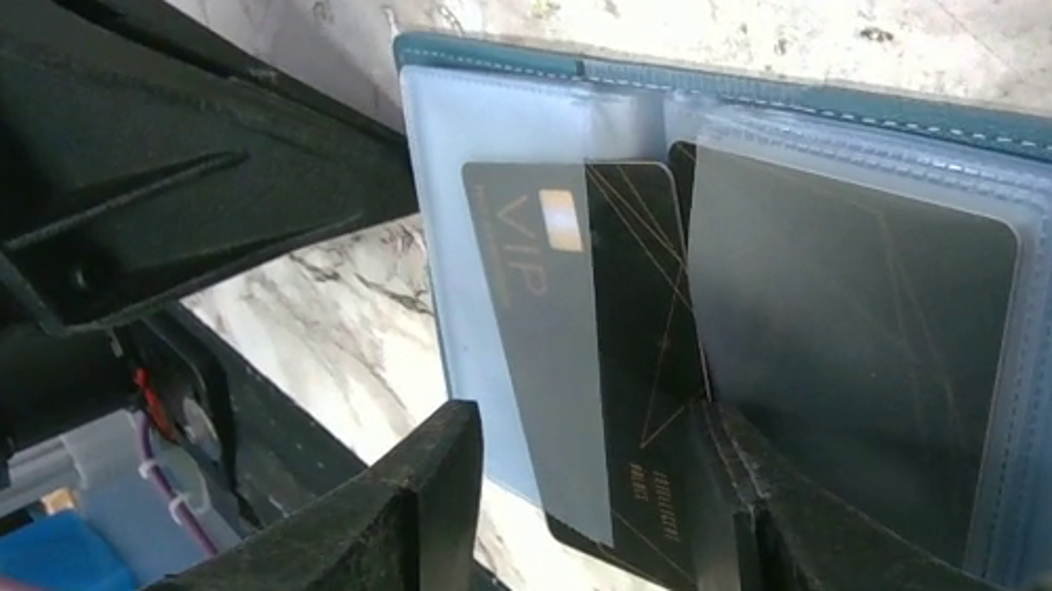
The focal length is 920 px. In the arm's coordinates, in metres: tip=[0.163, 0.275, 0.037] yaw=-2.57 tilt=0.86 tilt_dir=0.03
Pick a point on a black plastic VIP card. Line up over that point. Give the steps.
Black plastic VIP card: pixel (581, 228)
Spot straight below the gripper: (652, 382)
Error right in the picture ≈ -0.015 m
Error up in the picture ≈ 0.025 m
Picture right, in the arm's axes = (cos(yaw), sin(yaw)) = (cos(-2.57), sin(-2.57)) = (-0.841, -0.541)
Picture up, in the arm's axes = (-sin(yaw), cos(yaw)) = (0.541, -0.841)
Move = error right × picture right + error up × picture up = -0.015 × (-0.841, -0.541) + 0.025 × (0.541, -0.841) = (0.026, -0.013) m
Goal = tip + move = (0.163, 0.275) + (0.026, -0.013) = (0.189, 0.262) m
Length of the move = √(0.026² + (-0.013)²) = 0.029 m
Lined up to begin with (within 0.02 m)? 0.029 ≥ 0.02, so no
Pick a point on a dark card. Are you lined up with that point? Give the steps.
Dark card: pixel (848, 274)
Spot straight below the gripper: (652, 382)
Error right in the picture ≈ 0.036 m
Error up in the picture ≈ 0.032 m
Picture right, in the arm's axes = (cos(yaw), sin(yaw)) = (cos(-2.57), sin(-2.57)) = (-0.841, -0.541)
Picture up, in the arm's axes = (-sin(yaw), cos(yaw)) = (0.541, -0.841)
Move = error right × picture right + error up × picture up = 0.036 × (-0.841, -0.541) + 0.032 × (0.541, -0.841) = (-0.013, -0.046) m
Goal = tip + move = (0.163, 0.275) + (-0.013, -0.046) = (0.150, 0.229) m
Length of the move = √((-0.013)² + (-0.046)²) = 0.048 m
Lined up (within 0.02 m)? 0.048 ≥ 0.02, so no
